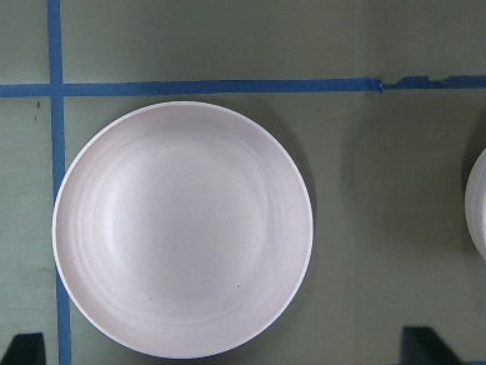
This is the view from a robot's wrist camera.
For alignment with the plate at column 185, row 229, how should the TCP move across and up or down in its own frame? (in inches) Shift 0.1 inches to the left and 2.0 inches down.
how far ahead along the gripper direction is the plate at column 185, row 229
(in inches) 12.0 inches or so.
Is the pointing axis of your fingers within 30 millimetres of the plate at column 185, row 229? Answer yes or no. no
